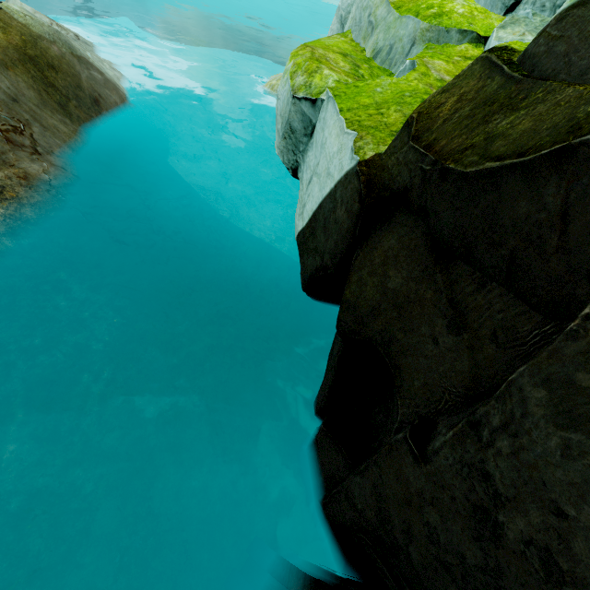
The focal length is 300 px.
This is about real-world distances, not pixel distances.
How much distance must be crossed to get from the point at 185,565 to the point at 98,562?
32.1 inches

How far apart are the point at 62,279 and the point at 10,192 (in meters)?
1.65

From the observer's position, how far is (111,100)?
6.76 meters

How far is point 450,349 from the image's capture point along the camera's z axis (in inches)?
68.6

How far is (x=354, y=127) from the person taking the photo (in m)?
2.92

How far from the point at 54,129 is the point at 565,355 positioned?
780 cm

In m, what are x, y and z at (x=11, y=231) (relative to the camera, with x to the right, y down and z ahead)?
(-4.18, -0.93, 4.35)

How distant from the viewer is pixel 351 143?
9.50ft

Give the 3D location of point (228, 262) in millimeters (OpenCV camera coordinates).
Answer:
(-1256, -615, 5543)

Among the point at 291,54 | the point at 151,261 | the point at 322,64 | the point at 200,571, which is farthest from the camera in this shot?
the point at 151,261

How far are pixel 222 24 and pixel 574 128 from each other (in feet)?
121

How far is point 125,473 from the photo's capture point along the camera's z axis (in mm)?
3289

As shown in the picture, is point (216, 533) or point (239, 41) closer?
point (216, 533)

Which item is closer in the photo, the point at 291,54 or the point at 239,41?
the point at 291,54

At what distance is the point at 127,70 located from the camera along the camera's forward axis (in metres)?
8.50

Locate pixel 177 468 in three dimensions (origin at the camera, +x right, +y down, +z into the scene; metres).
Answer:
(-1.36, 2.02, 3.42)

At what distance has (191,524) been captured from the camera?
3154mm

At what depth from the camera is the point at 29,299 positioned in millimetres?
4062

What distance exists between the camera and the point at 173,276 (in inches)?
197

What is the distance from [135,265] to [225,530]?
3.90m

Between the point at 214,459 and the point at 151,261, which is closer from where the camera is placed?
the point at 214,459

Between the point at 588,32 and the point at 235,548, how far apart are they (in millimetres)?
4842

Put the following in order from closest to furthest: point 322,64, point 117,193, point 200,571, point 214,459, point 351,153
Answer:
1. point 351,153
2. point 200,571
3. point 214,459
4. point 322,64
5. point 117,193
